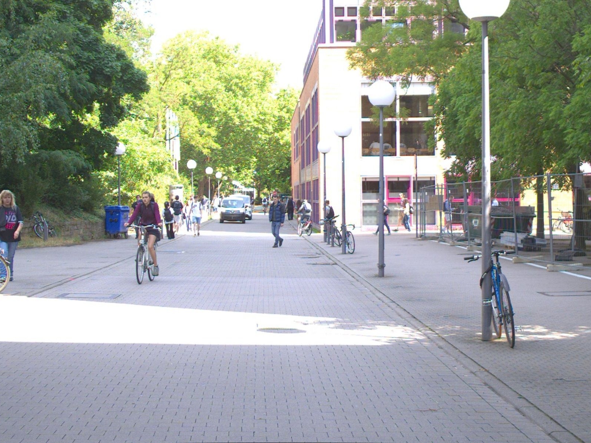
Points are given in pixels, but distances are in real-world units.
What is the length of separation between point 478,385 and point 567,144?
19.8m

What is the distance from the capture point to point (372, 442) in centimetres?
829

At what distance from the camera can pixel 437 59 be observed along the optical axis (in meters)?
47.4

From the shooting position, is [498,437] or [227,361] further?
[227,361]

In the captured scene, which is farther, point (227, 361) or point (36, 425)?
point (227, 361)

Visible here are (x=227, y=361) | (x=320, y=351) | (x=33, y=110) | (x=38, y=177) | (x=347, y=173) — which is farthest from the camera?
(x=347, y=173)

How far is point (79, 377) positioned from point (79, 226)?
36761 mm

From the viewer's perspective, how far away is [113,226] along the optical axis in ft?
170

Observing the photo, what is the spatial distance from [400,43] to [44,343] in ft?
121

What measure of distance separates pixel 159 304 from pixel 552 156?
1331 centimetres

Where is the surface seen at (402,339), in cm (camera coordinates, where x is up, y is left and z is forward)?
(-134, -122, 1447)

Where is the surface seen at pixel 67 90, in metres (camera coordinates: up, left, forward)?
(3.81, 6.67, 36.88)

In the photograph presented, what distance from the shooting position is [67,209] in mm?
48325

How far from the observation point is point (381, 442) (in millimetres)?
8308

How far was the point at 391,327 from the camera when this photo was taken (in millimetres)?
15915

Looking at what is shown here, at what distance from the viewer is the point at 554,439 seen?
8580 mm

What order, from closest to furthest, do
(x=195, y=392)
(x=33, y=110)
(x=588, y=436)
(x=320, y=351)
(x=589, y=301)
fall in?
(x=588, y=436)
(x=195, y=392)
(x=320, y=351)
(x=589, y=301)
(x=33, y=110)

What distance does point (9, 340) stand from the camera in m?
14.0

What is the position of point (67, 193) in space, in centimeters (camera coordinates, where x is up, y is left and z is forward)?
(107, 875, 4847)

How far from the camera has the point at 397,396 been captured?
10.3 meters

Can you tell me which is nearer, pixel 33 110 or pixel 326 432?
pixel 326 432

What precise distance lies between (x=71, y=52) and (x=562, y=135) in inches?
831

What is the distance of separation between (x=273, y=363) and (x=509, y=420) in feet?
11.9
